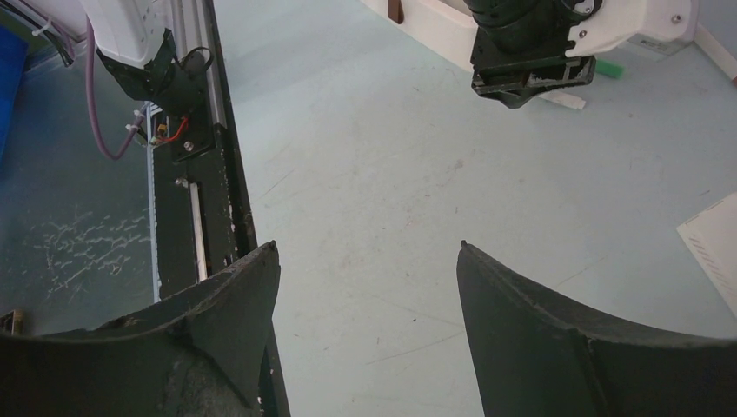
[request] Pixel x=594, y=24 is how far from the camera?
A. 18 centimeters
B. 27 centimeters
[reply] B
[request] Pick the farther one: pixel x=671, y=208 or pixel x=53, y=313.
A. pixel x=671, y=208
B. pixel x=53, y=313
[reply] B
[request] Compute the depth of pixel x=177, y=172 in camera coordinates.
A. 55 centimeters
B. 28 centimeters
C. 15 centimeters
[reply] A
[request] Could you estimate how far pixel x=605, y=392 is from the camera? A rough figure will do.
[reply] 6 centimeters
